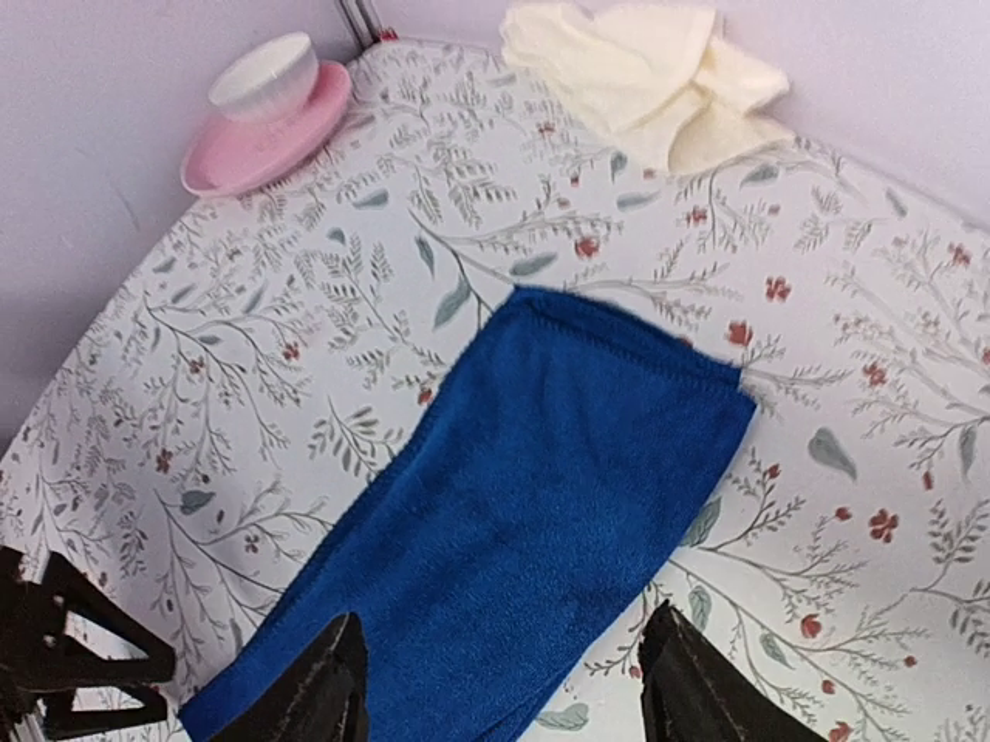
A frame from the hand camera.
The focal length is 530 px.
<question>Does the towel at x=647, y=73 lie within pixel columns width / 2 to width?</question>
<answer>yes</answer>
<question>Does the towel at x=647, y=73 appear somewhere other than right of the photo's centre?</question>
<answer>no</answer>
